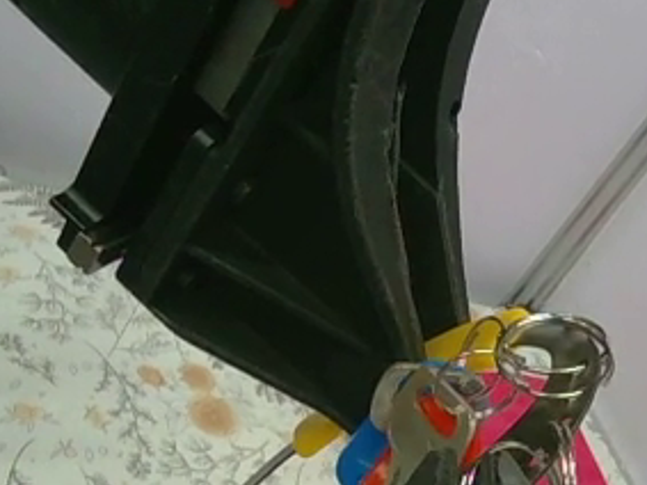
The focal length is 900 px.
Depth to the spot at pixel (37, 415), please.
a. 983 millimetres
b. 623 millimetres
b
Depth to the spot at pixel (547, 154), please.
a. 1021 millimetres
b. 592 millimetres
a
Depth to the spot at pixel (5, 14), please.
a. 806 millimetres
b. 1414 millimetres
a
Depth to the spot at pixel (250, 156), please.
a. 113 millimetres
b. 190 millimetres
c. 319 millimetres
b
